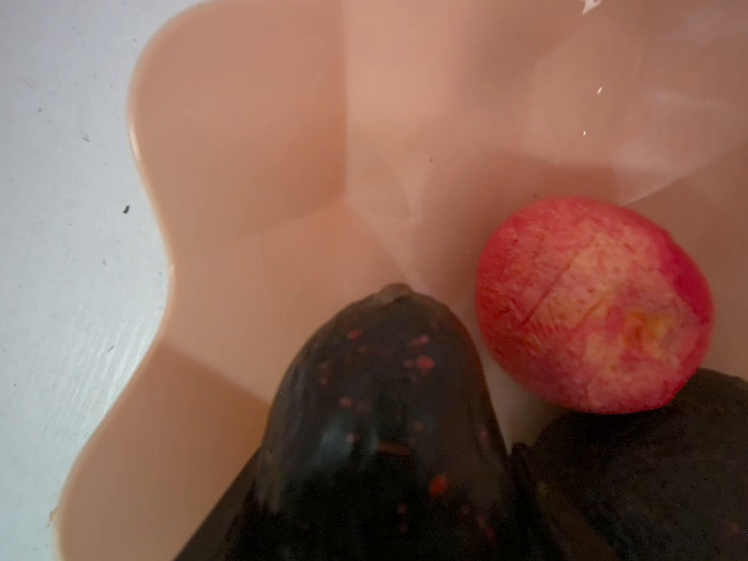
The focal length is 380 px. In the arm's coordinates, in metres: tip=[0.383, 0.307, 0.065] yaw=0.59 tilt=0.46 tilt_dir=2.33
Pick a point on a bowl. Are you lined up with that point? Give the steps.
Bowl: pixel (701, 66)
Where the gripper would land: (384, 465)
Error right in the image ≈ 0.084 m
Error up in the image ≈ 0.095 m
Image right, in the arm's axes = (cos(yaw), sin(yaw)) = (cos(0.59), sin(0.59)) = (0.831, 0.556)
Image up, in the arm's axes = (-sin(yaw), cos(yaw)) = (-0.556, 0.831)
Move = error right × image right + error up × image up = 0.084 × (0.831, 0.556) + 0.095 × (-0.556, 0.831) = (0.017, 0.126) m
New position = tip + move = (0.383, 0.307) + (0.017, 0.126) = (0.400, 0.433) m
Length of the move = √(0.017² + 0.126²) = 0.127 m
Lined up (within 0.02 m)? 0.127 ≥ 0.02, so no
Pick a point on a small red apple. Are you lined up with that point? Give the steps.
Small red apple: pixel (595, 305)
Where the gripper would land: (384, 465)
Error right in the image ≈ 0.049 m
Error up in the image ≈ 0.038 m
Image right, in the arm's axes = (cos(yaw), sin(yaw)) = (cos(0.59), sin(0.59)) = (0.831, 0.556)
Image up, in the arm's axes = (-sin(yaw), cos(yaw)) = (-0.556, 0.831)
Move = error right × image right + error up × image up = 0.049 × (0.831, 0.556) + 0.038 × (-0.556, 0.831) = (0.020, 0.059) m
New position = tip + move = (0.383, 0.307) + (0.020, 0.059) = (0.403, 0.366) m
Length of the move = √(0.020² + 0.059²) = 0.062 m
Lined up (within 0.02 m)? 0.062 ≥ 0.02, so no
